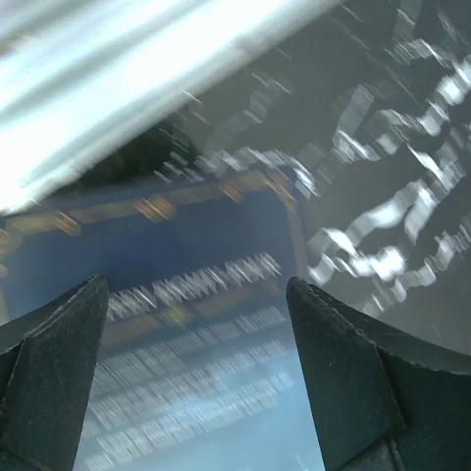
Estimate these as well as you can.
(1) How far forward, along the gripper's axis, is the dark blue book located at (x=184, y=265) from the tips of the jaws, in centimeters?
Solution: 1.7 centimeters
